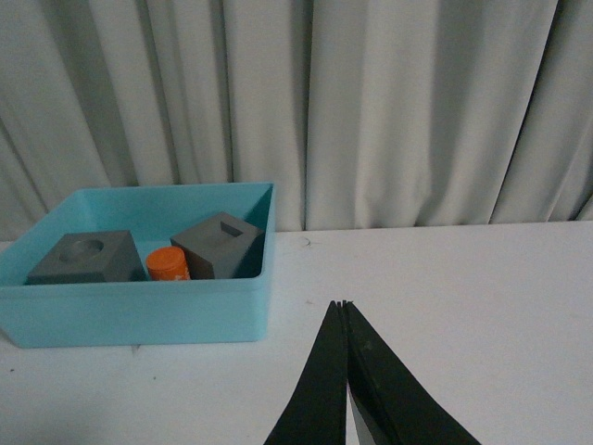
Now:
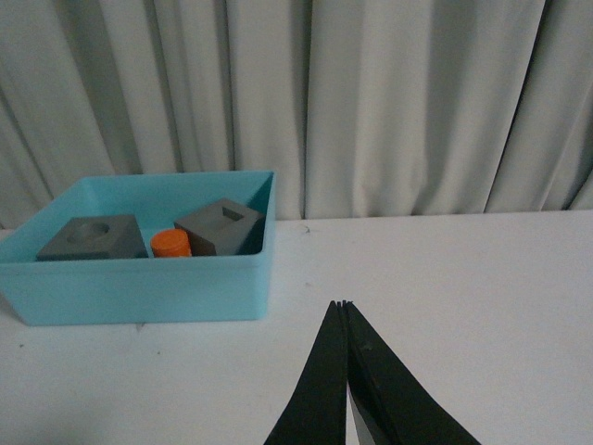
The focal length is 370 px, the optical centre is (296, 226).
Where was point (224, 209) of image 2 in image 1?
[222, 224]
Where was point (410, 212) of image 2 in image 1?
[414, 223]
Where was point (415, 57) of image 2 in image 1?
[419, 65]
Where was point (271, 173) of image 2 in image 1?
[270, 185]
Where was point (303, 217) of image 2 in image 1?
[303, 228]
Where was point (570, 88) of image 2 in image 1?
[580, 97]
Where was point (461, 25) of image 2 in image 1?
[468, 33]
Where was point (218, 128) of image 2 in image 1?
[215, 139]
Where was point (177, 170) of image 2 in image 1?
[174, 180]
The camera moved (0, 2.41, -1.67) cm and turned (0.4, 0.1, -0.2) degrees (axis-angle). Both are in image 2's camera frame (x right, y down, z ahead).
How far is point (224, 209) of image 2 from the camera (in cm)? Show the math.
In image 1: (222, 224)
Lens distortion: small
With the camera's turn undone = (222, 224) rotated by (-0.4, -0.1, 0.2) degrees = (221, 226)
Disparity in y = 226 - 209 = 17 px
Pixels from centre = 226 - 226 = 0 px
Depth = (focal length * move down - pixels from centre * move ahead) / disparity = (370 * 2.41 - 0 * (-1.67)) / 17 = (891.7 - 0) / 17 = 891.7 / 17 = 52.5 cm
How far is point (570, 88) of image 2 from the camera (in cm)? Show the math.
In image 1: (580, 97)
Lens distortion: small
With the camera's turn undone = (580, 97) rotated by (-0.4, -0.1, 0.2) degrees = (579, 101)
Disparity in y = 101 - 88 = 13 px
Pixels from centre = 101 - 226 = -125 px
Depth = (focal length * move down - pixels from centre * move ahead) / disparity = (370 * 2.41 - (-125) * (-1.67)) / 13 = (891.7 - 208.75) / 13 = 682.95 / 13 = 52.5 cm
